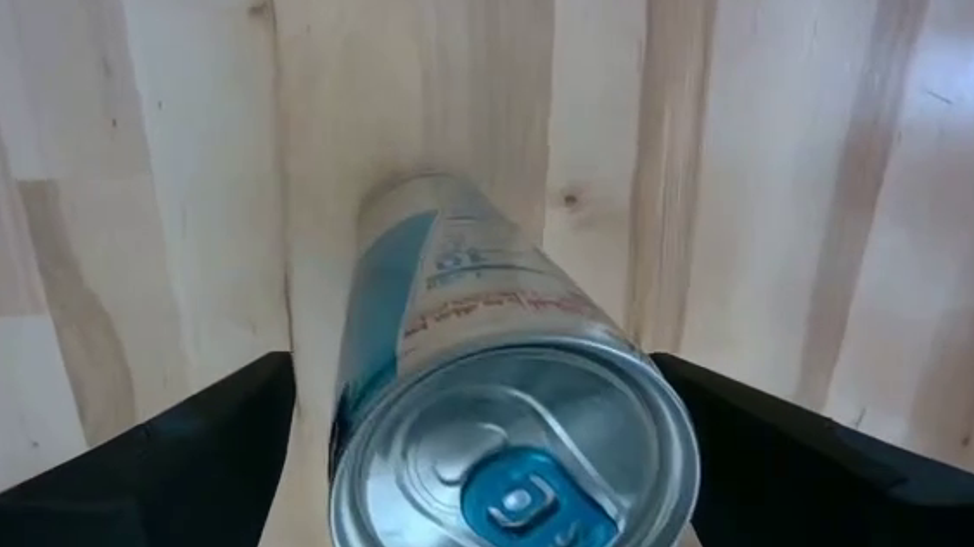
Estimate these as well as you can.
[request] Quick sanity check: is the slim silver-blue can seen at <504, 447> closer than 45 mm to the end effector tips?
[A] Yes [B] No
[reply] A
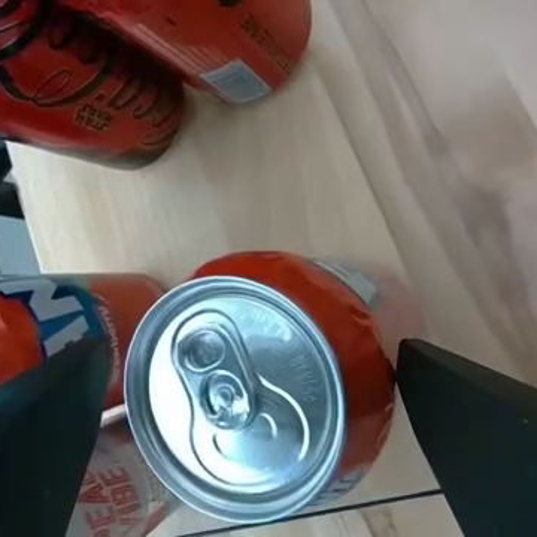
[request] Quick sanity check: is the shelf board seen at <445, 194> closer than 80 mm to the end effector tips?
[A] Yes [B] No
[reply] B
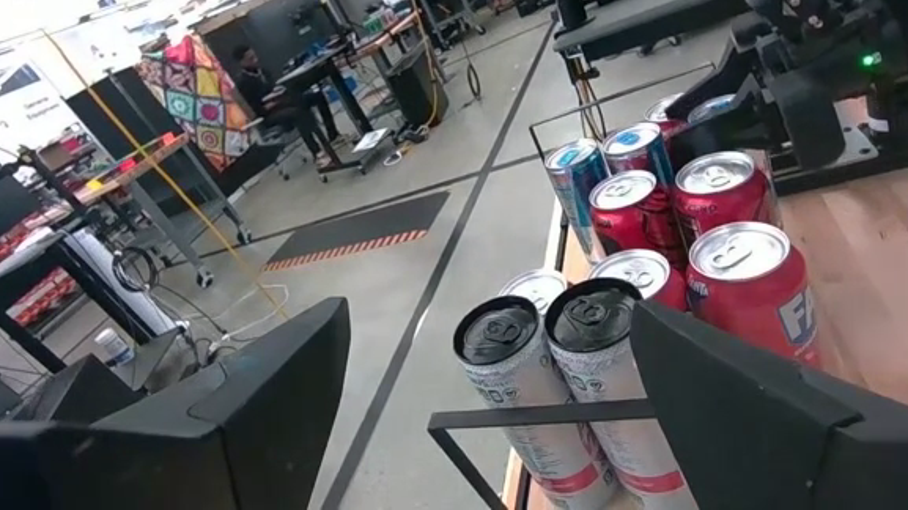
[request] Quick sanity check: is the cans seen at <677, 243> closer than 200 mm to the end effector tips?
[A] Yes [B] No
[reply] B
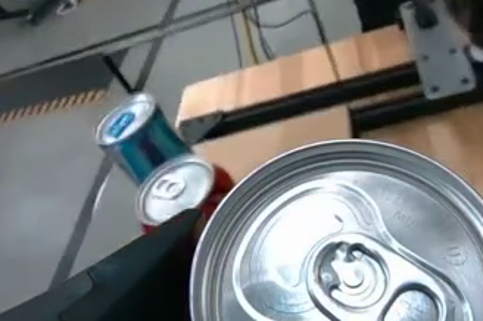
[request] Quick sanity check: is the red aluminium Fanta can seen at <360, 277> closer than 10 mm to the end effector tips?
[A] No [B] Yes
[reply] A
